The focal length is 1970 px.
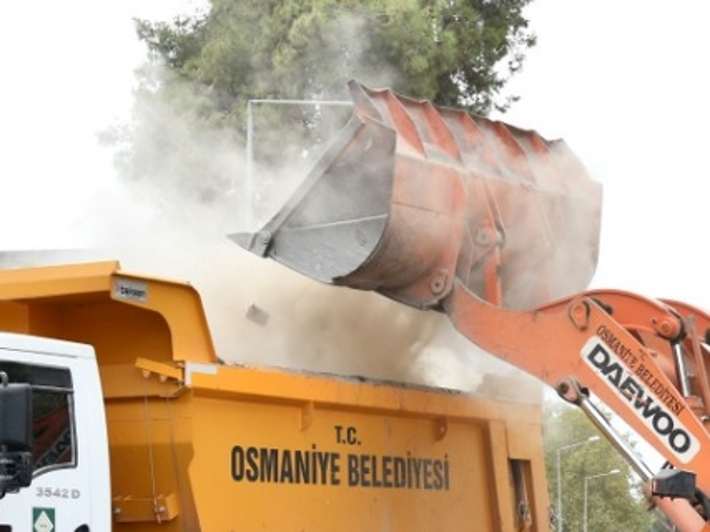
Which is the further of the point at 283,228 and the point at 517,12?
the point at 517,12

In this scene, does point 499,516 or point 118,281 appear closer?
point 118,281

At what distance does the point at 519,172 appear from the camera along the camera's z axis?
13.9 metres

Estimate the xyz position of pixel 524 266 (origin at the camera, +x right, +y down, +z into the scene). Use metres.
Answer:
(1.19, 0.00, 13.85)

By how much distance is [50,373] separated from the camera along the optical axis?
1085cm

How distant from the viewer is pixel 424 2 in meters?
24.6

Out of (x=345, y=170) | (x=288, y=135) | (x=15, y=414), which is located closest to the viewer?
(x=15, y=414)

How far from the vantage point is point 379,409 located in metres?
13.5

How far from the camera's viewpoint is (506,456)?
1483 centimetres

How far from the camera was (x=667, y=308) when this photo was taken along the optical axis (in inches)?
496

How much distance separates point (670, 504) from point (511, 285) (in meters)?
2.17

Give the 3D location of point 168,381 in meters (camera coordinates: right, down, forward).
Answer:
(-1.08, 0.68, 11.62)

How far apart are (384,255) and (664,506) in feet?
7.90

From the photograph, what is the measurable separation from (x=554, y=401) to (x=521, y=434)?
128 cm

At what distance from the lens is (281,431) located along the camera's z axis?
12452 mm

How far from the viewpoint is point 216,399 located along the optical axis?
467 inches

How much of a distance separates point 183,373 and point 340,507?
1.93 metres

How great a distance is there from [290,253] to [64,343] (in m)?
2.49

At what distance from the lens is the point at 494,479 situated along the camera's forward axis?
14669 millimetres

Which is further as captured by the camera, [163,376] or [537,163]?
[537,163]

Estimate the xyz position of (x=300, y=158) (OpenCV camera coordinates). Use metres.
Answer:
(-0.54, -1.07, 20.09)

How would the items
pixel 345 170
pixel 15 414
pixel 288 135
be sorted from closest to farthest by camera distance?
pixel 15 414
pixel 345 170
pixel 288 135

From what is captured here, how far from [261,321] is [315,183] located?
1.07 meters
